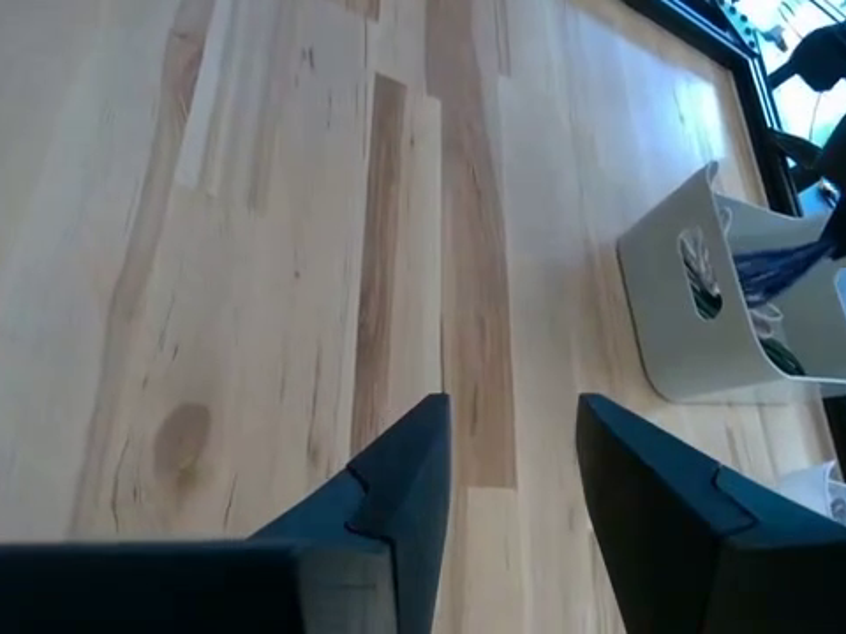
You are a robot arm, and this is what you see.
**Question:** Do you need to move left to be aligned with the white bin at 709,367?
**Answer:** No

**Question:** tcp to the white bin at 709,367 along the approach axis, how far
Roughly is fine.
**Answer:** 0.20 metres

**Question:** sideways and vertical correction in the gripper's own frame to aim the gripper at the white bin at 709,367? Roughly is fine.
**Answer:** 0.13 metres right and 0.09 metres down

